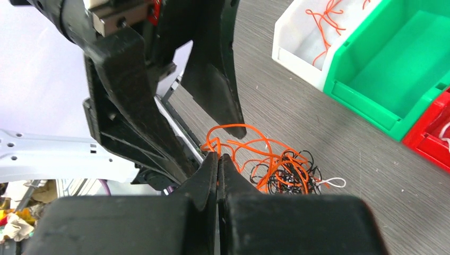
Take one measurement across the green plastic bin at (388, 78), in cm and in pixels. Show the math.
Physical size ~ 12.1 cm
Opposite edges: (361, 24), (440, 93)
Apparent size = sqrt((440 - 361)**2 + (93 - 24)**2) = 105 px
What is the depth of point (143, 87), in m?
0.114
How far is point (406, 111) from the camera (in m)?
0.298
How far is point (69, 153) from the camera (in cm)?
31.4
